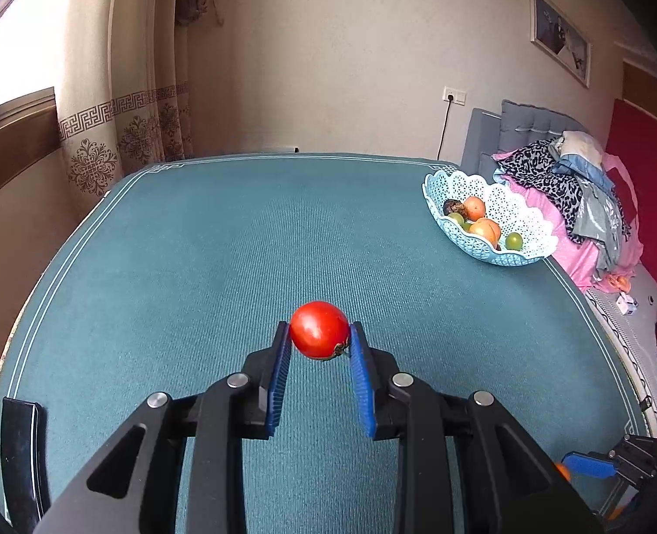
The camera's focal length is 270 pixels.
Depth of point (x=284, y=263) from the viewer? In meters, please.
around 0.281 meters

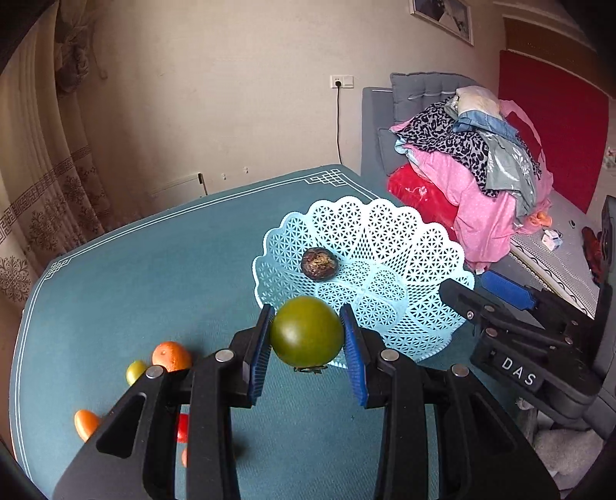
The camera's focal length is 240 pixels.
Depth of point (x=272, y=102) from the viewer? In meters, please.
around 1.166 meters

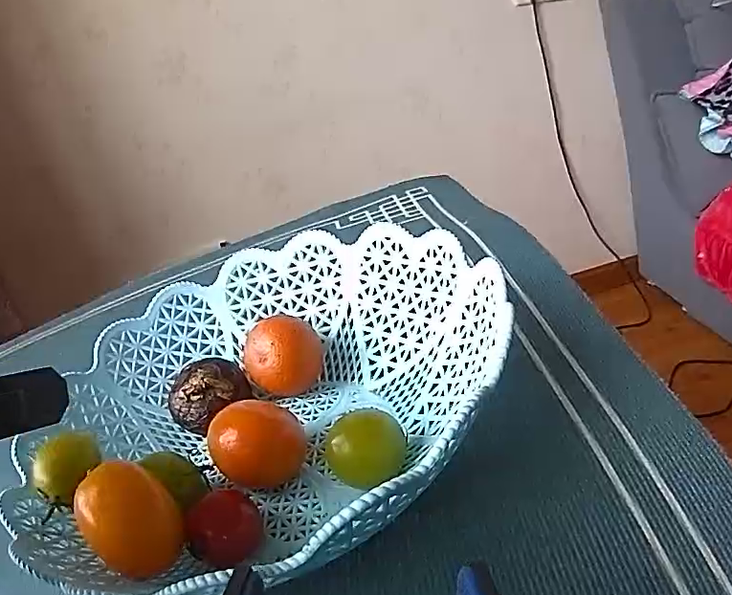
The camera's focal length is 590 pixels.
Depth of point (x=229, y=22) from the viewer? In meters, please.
around 1.281 meters

